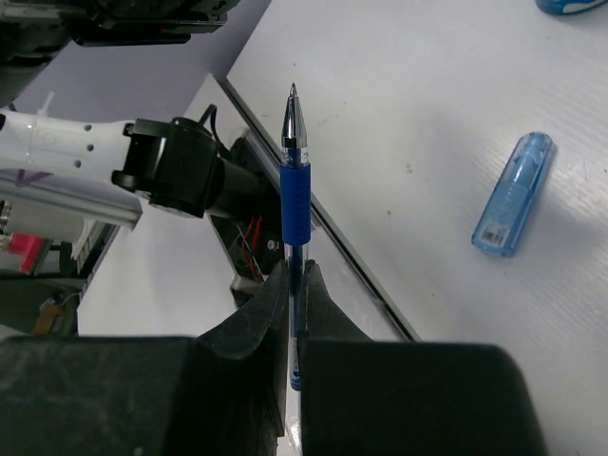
The camera is separated from the blue pen at pixel (295, 180) by 12 cm.
At full length, the short blue stick at pixel (513, 195) measures close to 9 cm.
The 3D distance between the short blue stick at pixel (513, 195) and the blue pen at pixel (295, 180) comes to 18 cm.
